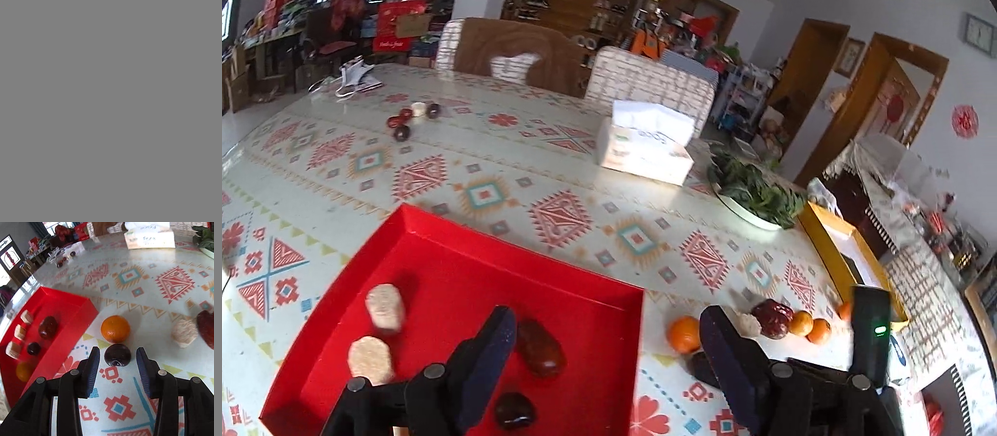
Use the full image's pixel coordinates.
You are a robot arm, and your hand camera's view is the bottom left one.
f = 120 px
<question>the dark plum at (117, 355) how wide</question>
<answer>3 centimeters</answer>
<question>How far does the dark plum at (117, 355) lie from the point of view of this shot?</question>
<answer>12 centimeters</answer>
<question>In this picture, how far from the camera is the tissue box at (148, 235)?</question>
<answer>25 centimeters</answer>
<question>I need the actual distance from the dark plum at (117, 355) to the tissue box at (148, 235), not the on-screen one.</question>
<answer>30 centimeters</answer>
